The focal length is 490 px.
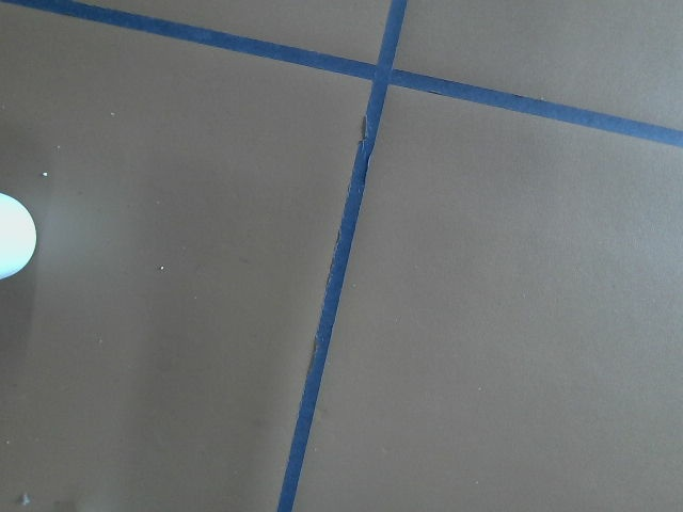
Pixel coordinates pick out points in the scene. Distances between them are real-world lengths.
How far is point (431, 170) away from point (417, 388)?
0.482ft

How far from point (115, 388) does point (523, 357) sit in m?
0.28

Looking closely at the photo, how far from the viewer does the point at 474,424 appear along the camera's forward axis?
333mm

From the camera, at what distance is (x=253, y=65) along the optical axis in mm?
326

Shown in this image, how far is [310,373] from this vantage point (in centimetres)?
33.4

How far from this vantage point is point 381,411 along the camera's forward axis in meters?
0.33

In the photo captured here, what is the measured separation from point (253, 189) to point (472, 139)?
14.9 cm

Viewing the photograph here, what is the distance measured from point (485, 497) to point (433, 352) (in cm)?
10.6

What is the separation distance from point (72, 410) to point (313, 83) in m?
0.28

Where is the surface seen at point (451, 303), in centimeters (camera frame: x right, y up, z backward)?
(7.3, -3.3, -33.0)

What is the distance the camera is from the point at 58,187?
33.2 centimetres

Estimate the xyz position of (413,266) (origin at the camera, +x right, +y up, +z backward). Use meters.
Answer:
(0.047, -0.008, -0.330)

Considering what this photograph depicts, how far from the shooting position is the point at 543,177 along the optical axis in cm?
32.5

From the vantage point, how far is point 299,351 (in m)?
0.33

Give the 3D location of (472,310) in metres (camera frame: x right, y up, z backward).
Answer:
(0.087, -0.038, -0.330)

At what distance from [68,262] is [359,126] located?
21.6 cm

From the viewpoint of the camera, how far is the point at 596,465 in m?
0.33

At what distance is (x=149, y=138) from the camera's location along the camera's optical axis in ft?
1.08
